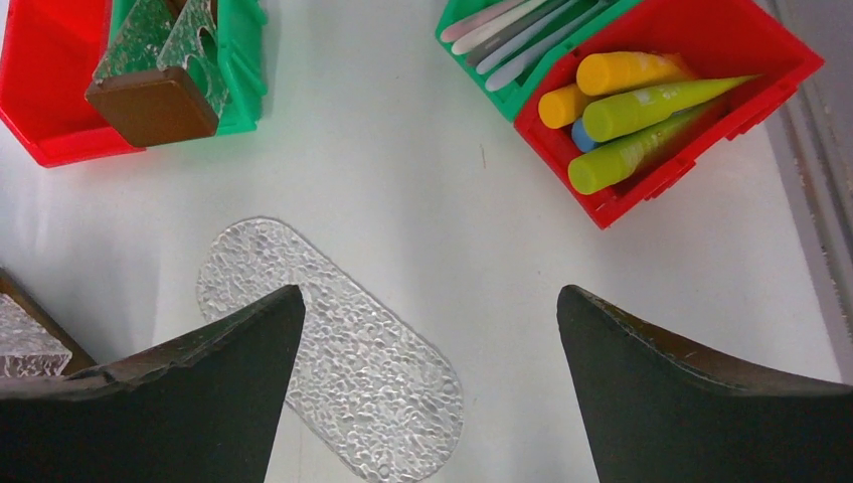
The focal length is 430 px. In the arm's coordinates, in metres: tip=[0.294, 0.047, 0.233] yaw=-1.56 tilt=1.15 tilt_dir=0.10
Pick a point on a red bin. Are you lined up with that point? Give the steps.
Red bin: at (672, 173)
Spot straight below the gripper: (482, 330)
Gap right in the image ~ 0.139 m
Gap up in the image ~ 0.101 m
Image right, in the arm's axes = (cos(yaw), sin(yaw)) = (cos(-1.56), sin(-1.56)) = (0.011, -1.000)
Image up, in the arm's axes = (-sin(yaw), cos(yaw)) = (1.000, 0.011)
Move = gap right * image right + gap up * image up = 0.139 * (0.011, -1.000) + 0.101 * (1.000, 0.011) = (0.103, -0.138) m
Target = tip + move = (0.294, 0.047) + (0.103, -0.138) = (0.397, -0.091) m
Length of the move = sqrt(0.103**2 + (-0.138)**2) = 0.172 m
Lined up (within 0.02 m)? 0.172 >= 0.02, so no
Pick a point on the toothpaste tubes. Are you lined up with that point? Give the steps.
Toothpaste tubes: at (630, 111)
Spot straight below the gripper: (482, 330)
Gap right in the image ~ 0.114 m
Gap up in the image ~ 0.144 m
Image right, in the arm's axes = (cos(yaw), sin(yaw)) = (cos(-1.56), sin(-1.56)) = (0.011, -1.000)
Image up, in the arm's axes = (-sin(yaw), cos(yaw)) = (1.000, 0.011)
Move = gap right * image right + gap up * image up = 0.114 * (0.011, -1.000) + 0.144 * (1.000, 0.011) = (0.145, -0.112) m
Target = tip + move = (0.294, 0.047) + (0.145, -0.112) = (0.439, -0.065) m
Length of the move = sqrt(0.145**2 + (-0.112)**2) = 0.183 m
Lined up (within 0.02 m)? 0.183 >= 0.02, so no
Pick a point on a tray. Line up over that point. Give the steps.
Tray: at (331, 352)
Spot straight below the gripper: (482, 330)
Gap right in the image ~ -0.132 m
Gap up in the image ~ -0.019 m
Image right, in the arm's axes = (cos(yaw), sin(yaw)) = (cos(-1.56), sin(-1.56)) = (0.011, -1.000)
Image up, in the arm's axes = (-sin(yaw), cos(yaw)) = (1.000, 0.011)
Move = gap right * image right + gap up * image up = -0.132 * (0.011, -1.000) + (-0.019) * (1.000, 0.011) = (-0.020, 0.132) m
Target = tip + move = (0.294, 0.047) + (-0.020, 0.132) = (0.274, 0.179) m
Length of the move = sqrt((-0.020)**2 + 0.132**2) = 0.134 m
Lined up already (within 0.02 m)? 0.134 >= 0.02, so no
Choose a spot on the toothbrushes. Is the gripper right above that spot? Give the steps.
Toothbrushes: at (510, 53)
Spot straight below the gripper: (482, 330)
Gap right in the image ~ 0.034 m
Gap up in the image ~ 0.229 m
Image right, in the arm's axes = (cos(yaw), sin(yaw)) = (cos(-1.56), sin(-1.56)) = (0.011, -1.000)
Image up, in the arm's axes = (-sin(yaw), cos(yaw)) = (1.000, 0.011)
Move = gap right * image right + gap up * image up = 0.034 * (0.011, -1.000) + 0.229 * (1.000, 0.011) = (0.229, -0.031) m
Target = tip + move = (0.294, 0.047) + (0.229, -0.031) = (0.523, 0.016) m
Length of the move = sqrt(0.229**2 + (-0.031)**2) = 0.231 m
Lined up (within 0.02 m)? 0.231 >= 0.02, so no
